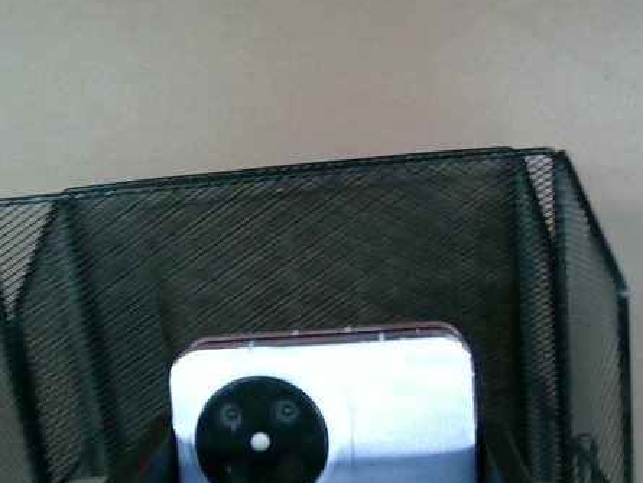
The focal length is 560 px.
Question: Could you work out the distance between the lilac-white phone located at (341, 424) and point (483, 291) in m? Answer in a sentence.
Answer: Measured in 3D, the distance from the lilac-white phone located at (341, 424) to point (483, 291) is 0.191 meters.

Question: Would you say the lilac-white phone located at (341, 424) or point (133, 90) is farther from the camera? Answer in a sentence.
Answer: In terms of distance to the camera, between the lilac-white phone located at (341, 424) and point (133, 90) the larger belongs to point (133, 90).

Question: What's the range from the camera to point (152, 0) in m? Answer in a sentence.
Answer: As far as I can tell, point (152, 0) is 0.292 meters from the camera.

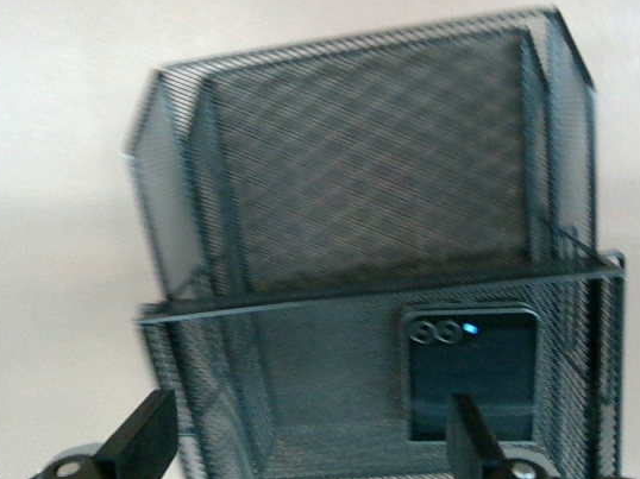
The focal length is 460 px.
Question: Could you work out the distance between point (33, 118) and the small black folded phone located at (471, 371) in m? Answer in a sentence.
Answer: Measured in 3D, the distance from point (33, 118) to the small black folded phone located at (471, 371) is 0.390 meters.

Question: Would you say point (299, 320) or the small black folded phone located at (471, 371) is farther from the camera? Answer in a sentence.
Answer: In terms of distance to the camera, between point (299, 320) and the small black folded phone located at (471, 371) the larger belongs to point (299, 320).

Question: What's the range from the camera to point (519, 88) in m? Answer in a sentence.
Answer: As far as I can tell, point (519, 88) is 0.333 meters from the camera.

